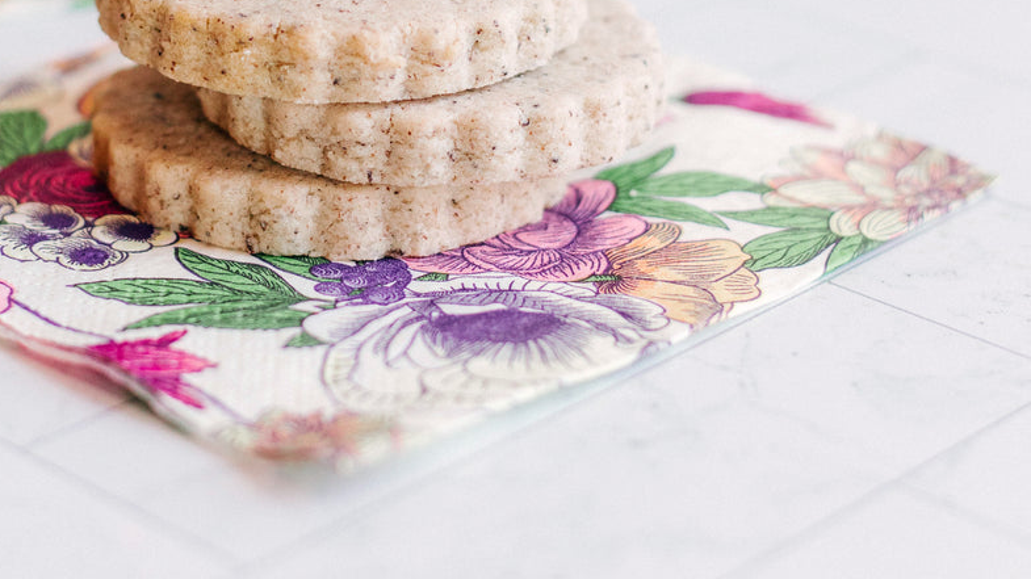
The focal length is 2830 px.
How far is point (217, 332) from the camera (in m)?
0.343
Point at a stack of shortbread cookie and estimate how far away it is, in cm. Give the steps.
Position in the image: (360, 70)
Opposite edges: (96, 85), (659, 70)
Span in the image = sqrt((659 - 96)^2 + (85 - 70)^2) = 563 px
Physical span: about 7.2 cm
Distance from the camera = focal length * physical span / span in the image = 2830 * 7.2 / 563 = 36.2 cm
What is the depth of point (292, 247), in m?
0.361
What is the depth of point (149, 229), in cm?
36.8
